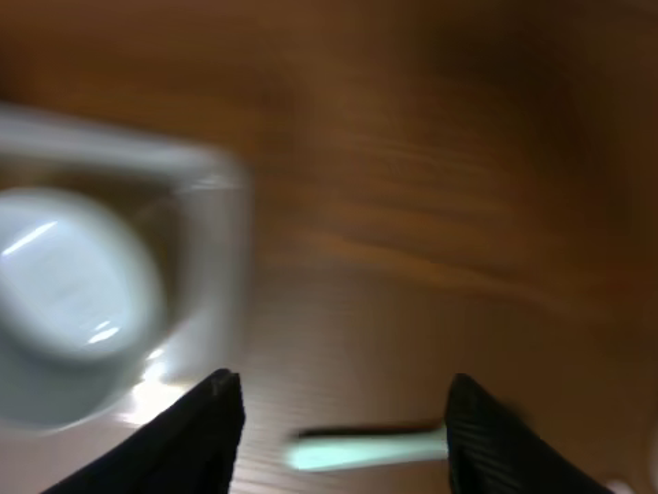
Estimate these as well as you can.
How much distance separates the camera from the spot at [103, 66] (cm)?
~26.9 centimeters
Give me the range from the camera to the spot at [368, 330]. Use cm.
~29.3 centimeters
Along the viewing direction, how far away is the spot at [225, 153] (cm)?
~27.8 centimeters
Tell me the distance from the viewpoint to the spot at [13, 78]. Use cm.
~26.8 centimeters
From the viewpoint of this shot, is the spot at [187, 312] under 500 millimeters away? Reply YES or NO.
YES
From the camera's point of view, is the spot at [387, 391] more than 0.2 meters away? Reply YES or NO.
YES
